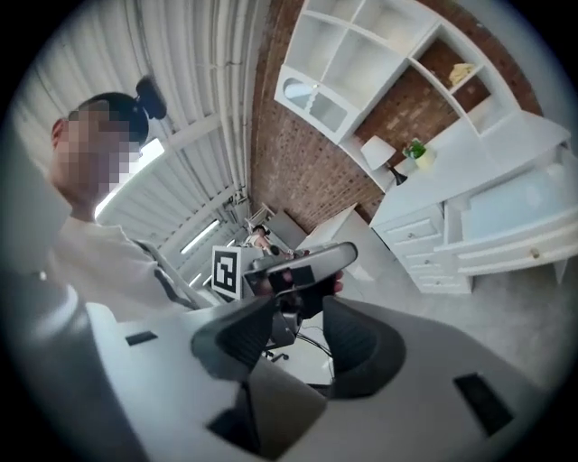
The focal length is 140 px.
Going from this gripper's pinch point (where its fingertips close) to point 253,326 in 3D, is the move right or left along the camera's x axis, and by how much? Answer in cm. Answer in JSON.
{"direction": "left", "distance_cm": 2.0}

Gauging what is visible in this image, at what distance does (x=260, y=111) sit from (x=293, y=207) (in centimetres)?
168.0

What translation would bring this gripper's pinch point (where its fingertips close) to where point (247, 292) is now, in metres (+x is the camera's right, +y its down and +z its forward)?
(-0.049, 0.020, 0.040)

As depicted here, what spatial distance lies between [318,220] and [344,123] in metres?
1.696

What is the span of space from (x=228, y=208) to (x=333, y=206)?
298.2cm

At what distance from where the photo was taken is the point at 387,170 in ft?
3.186

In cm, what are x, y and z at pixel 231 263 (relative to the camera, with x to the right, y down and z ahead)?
(-7.8, 4.1, 15.7)

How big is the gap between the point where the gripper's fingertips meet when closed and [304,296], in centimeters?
6.1

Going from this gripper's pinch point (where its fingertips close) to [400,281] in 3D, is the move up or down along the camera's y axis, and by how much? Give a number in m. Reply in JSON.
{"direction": "down", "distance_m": 0.426}

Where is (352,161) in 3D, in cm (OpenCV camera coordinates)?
(55.8, -67.3, 118.6)

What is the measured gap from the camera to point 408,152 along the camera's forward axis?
0.624m

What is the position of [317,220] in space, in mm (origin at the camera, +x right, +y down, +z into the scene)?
(390, -170, 2349)

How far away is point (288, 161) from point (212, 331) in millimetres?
1985

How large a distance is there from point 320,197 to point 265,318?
1.904m

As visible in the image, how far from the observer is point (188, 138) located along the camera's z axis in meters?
1.210

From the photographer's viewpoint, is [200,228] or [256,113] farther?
[200,228]

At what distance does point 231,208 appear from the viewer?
3.615 m

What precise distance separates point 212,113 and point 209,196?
72.19 inches

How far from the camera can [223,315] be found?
63mm

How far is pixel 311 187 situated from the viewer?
6.096 feet

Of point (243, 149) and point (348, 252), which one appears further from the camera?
point (243, 149)

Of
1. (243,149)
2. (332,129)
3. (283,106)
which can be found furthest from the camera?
(243,149)

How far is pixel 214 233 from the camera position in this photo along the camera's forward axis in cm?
429.3

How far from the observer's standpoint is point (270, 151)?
1.843 m

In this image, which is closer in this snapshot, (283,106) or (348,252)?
(348,252)

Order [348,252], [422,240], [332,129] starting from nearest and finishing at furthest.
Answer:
[348,252] < [422,240] < [332,129]

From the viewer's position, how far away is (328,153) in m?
1.307
